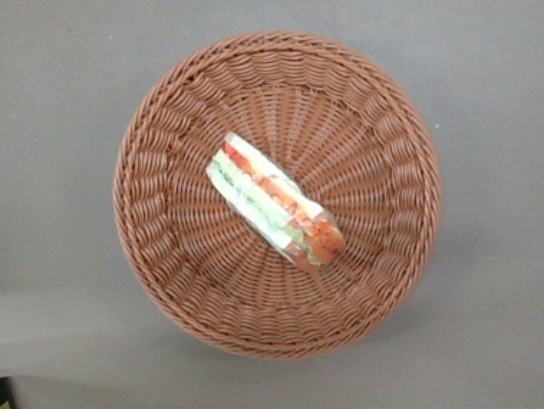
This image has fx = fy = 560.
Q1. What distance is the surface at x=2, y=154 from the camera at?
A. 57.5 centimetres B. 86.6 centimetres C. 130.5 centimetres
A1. A

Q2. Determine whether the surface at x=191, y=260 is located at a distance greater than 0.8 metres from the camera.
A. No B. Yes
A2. A

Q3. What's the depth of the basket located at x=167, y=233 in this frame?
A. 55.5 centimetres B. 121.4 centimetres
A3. A

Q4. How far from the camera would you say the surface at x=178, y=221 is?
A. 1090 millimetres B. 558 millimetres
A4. B

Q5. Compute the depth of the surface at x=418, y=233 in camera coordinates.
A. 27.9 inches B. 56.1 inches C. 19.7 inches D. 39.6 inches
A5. C

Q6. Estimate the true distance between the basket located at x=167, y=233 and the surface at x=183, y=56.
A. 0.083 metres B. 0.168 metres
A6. B

